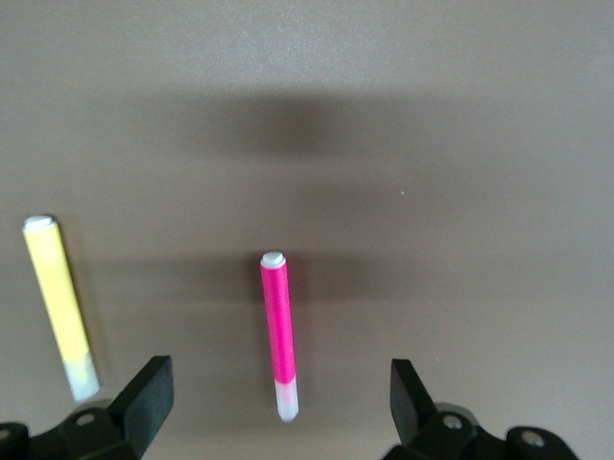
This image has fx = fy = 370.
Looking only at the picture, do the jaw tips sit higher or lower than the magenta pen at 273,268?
lower
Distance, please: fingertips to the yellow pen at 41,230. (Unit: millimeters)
about 167 millimeters
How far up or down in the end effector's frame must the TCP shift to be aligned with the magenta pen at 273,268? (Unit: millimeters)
up: 29 millimeters
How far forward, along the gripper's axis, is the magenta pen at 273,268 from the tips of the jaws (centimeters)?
about 6.8 centimeters
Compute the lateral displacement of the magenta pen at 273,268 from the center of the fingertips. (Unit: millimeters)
left: 10 millimeters
